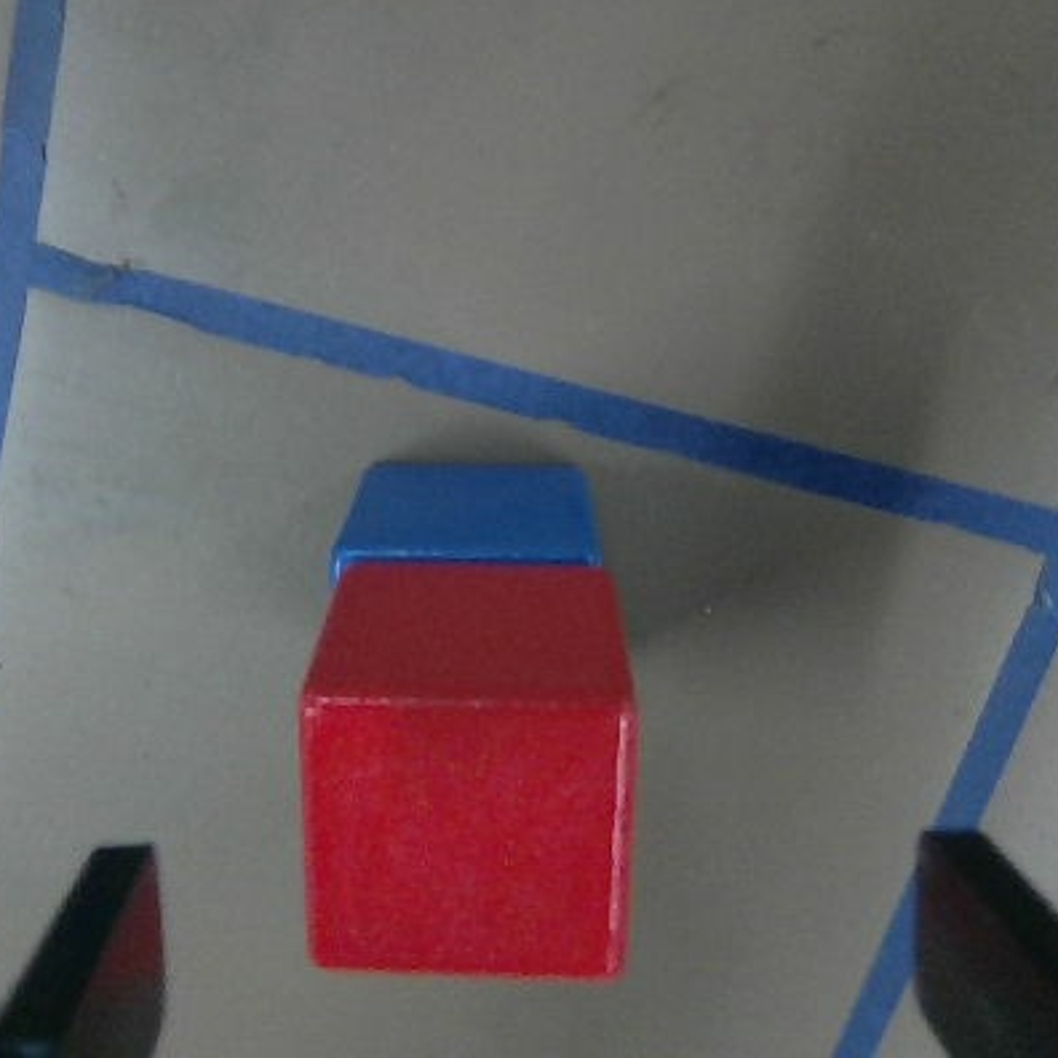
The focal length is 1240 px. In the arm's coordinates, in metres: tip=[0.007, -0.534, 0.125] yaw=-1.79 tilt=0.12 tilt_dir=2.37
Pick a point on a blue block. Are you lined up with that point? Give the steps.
Blue block: pixel (418, 511)
Spot straight below the gripper: (528, 775)
Error right in the image: about -0.021 m
Error up in the image: about 0.020 m
Image right, in the arm's axes = (cos(yaw), sin(yaw)) = (cos(-1.79), sin(-1.79)) = (-0.217, -0.976)
Image up, in the arm's axes = (-sin(yaw), cos(yaw)) = (0.976, -0.217)
Move = error right * image right + error up * image up = -0.021 * (-0.217, -0.976) + 0.020 * (0.976, -0.217) = (0.024, 0.016) m
Target = tip + move = (0.007, -0.534) + (0.024, 0.016) = (0.031, -0.518) m
Distance to move = sqrt(0.024^2 + 0.016^2) = 0.029 m
Lined up (within 0.02 m)? 0.029 >= 0.02, so no
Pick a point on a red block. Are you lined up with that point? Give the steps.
Red block: pixel (466, 695)
Spot straight below the gripper: (528, 775)
Error right in the image: about -0.009 m
Error up in the image: about 0.011 m
Image right, in the arm's axes = (cos(yaw), sin(yaw)) = (cos(-1.79), sin(-1.79)) = (-0.217, -0.976)
Image up, in the arm's axes = (-sin(yaw), cos(yaw)) = (0.976, -0.217)
Move = error right * image right + error up * image up = -0.009 * (-0.217, -0.976) + 0.011 * (0.976, -0.217) = (0.013, 0.006) m
Target = tip + move = (0.007, -0.534) + (0.013, 0.006) = (0.020, -0.528) m
Distance to move = sqrt(0.013^2 + 0.006^2) = 0.014 m
Lined up (within 0.02 m)? 0.014 < 0.02, so yes
